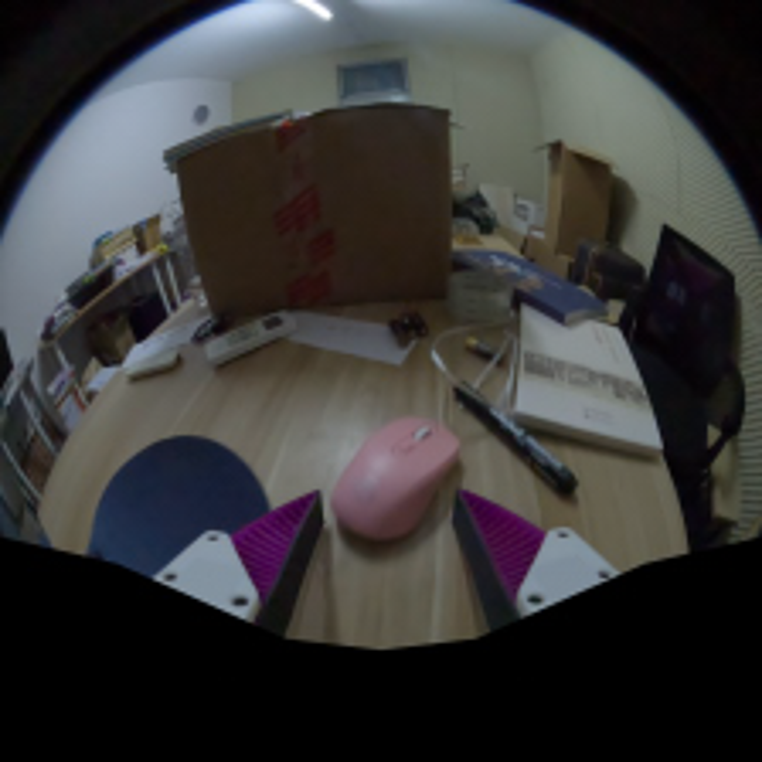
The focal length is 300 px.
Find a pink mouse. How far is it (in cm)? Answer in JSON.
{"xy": [386, 488], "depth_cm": 17.6}
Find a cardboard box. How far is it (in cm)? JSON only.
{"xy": [338, 205], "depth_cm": 35.8}
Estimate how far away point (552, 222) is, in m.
1.64
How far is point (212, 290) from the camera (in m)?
0.43
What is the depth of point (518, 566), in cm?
8.0
